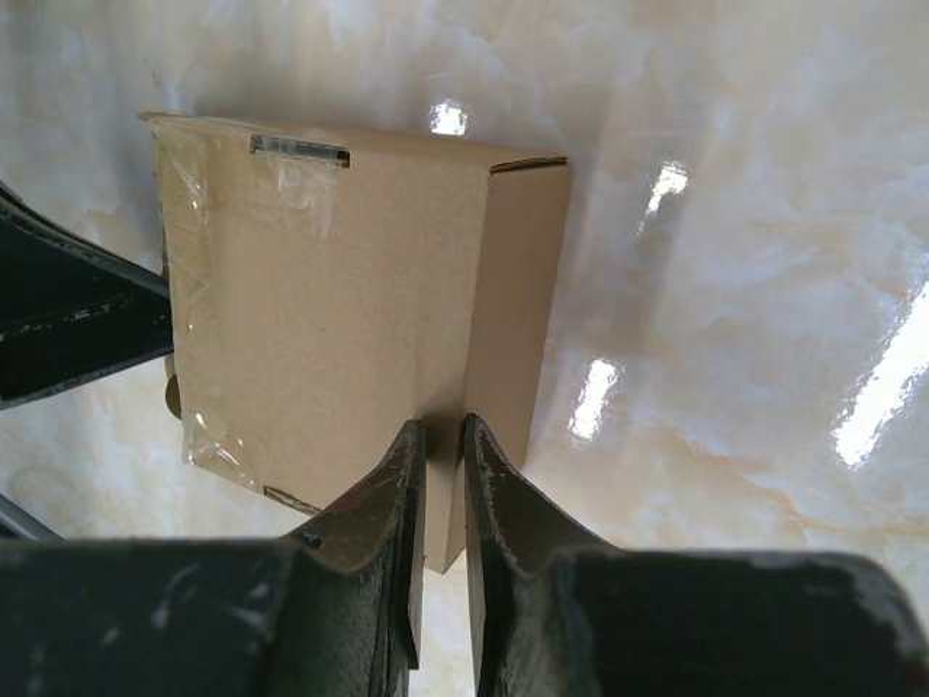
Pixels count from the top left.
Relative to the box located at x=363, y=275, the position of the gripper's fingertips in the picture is lower.
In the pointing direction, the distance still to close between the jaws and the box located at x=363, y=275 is 2.3 centimetres.
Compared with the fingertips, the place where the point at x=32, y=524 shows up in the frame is lower.
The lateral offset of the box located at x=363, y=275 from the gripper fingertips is 2.1 centimetres left.
